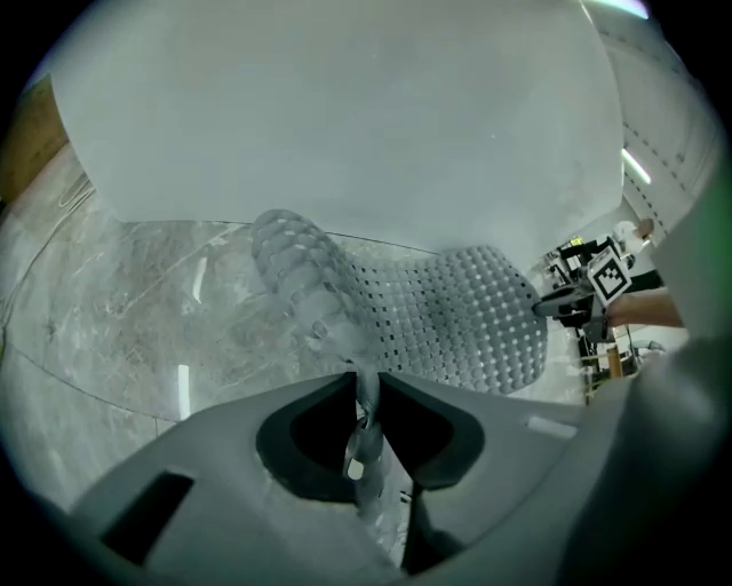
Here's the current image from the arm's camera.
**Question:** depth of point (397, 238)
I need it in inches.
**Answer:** Looks like 15.7 inches.

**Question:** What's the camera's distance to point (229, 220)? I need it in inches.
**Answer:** 10.6 inches from the camera.

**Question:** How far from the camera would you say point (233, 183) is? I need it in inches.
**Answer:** Close to 8.3 inches.

